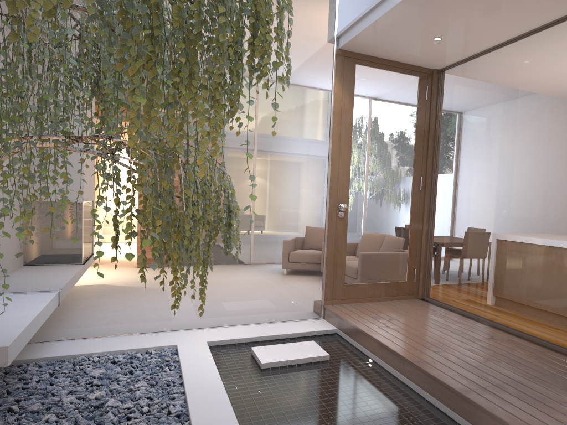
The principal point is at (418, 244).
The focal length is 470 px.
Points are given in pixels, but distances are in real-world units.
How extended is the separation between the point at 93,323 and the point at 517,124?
147 inches

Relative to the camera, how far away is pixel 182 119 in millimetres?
1493

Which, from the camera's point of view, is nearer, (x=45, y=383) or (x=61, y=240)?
(x=45, y=383)

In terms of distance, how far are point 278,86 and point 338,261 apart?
5.66ft

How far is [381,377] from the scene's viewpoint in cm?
325

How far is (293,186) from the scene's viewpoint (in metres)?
4.33

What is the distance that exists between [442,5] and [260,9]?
229cm

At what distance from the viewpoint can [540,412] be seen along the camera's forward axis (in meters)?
2.37

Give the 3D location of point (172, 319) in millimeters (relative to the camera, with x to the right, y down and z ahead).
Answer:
(-2037, 635, 3939)

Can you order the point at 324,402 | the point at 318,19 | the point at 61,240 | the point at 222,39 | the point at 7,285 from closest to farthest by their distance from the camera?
the point at 222,39
the point at 7,285
the point at 324,402
the point at 61,240
the point at 318,19

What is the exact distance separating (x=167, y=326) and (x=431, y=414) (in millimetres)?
2522

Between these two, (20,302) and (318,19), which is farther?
(318,19)

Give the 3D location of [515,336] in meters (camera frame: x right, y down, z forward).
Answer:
(0.85, 0.77, 3.85)

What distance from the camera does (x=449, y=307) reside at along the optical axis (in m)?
4.69

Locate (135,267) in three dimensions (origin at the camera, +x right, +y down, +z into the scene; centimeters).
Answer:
(-226, 19, 377)

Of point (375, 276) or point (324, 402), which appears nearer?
point (324, 402)

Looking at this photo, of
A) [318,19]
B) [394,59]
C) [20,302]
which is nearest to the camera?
[20,302]

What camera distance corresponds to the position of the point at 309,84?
4.31m

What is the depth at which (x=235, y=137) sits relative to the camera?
4.04m

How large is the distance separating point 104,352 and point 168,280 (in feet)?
2.38

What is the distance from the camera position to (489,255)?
4172 mm

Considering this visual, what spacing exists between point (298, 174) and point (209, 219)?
2.22 meters

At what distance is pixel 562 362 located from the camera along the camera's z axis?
3.17 metres
